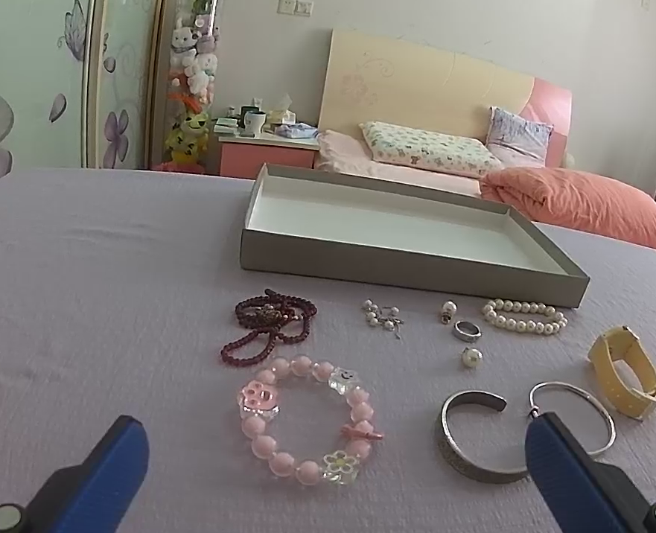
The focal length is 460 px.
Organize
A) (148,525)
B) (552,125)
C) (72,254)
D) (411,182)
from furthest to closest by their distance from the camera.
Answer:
1. (552,125)
2. (411,182)
3. (72,254)
4. (148,525)

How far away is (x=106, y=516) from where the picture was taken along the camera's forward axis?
0.250 ft

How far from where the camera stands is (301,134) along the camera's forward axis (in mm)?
2146

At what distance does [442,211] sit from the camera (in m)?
0.57

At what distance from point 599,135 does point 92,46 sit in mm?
2894

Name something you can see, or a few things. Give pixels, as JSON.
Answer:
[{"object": "dark red bead string", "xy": [268, 322]}, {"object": "pink bead bracelet", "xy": [309, 419]}]

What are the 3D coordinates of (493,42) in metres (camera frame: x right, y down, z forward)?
(0.925, -1.284, 2.259)

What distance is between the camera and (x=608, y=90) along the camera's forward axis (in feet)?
7.98

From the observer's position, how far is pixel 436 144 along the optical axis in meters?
2.12

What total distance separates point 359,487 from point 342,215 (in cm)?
34.6

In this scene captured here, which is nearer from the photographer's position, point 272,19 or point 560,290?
point 560,290

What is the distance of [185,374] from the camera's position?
252mm

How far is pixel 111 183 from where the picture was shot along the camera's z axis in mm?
508

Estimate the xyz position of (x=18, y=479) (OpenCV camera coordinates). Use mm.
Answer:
(-147, 97, 161)

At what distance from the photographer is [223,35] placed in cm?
209.9

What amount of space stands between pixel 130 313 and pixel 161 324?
1.05 inches

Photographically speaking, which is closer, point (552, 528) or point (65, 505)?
point (65, 505)

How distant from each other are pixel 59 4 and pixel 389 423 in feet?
4.57
